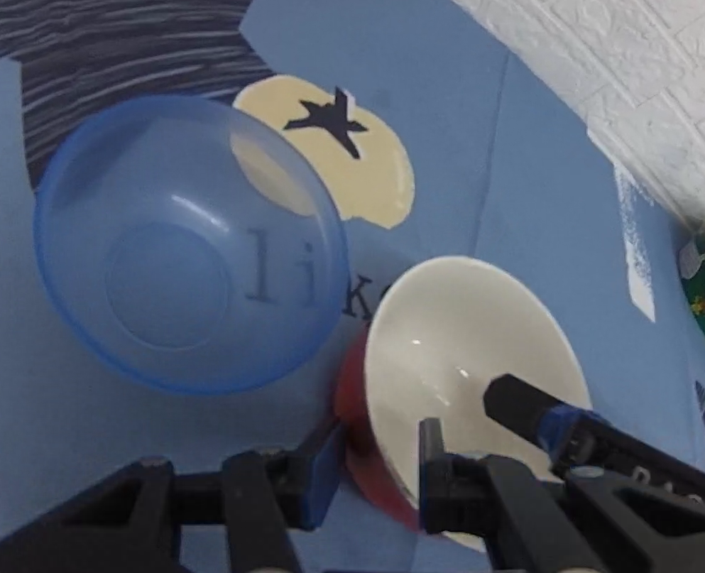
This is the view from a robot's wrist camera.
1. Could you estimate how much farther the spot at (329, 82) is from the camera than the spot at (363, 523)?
Around 10.1 cm.
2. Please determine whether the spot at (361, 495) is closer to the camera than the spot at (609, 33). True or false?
True.
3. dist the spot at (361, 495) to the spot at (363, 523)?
Around 1.1 cm.
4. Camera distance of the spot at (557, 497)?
Around 8.8 cm.
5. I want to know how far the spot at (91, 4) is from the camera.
Around 21.8 cm.
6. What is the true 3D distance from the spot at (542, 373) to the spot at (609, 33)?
Around 38.3 cm.
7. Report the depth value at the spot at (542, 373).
Around 20.3 cm.
